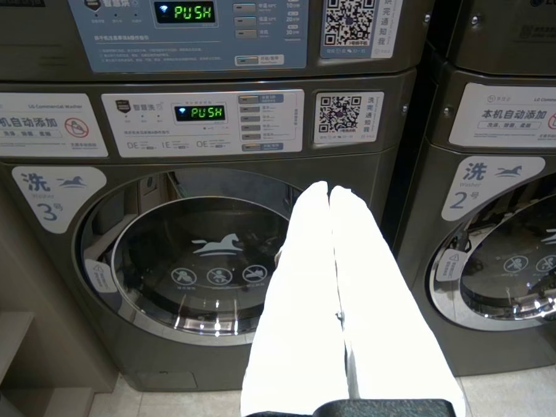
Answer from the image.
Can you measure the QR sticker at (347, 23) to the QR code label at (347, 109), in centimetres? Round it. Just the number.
12
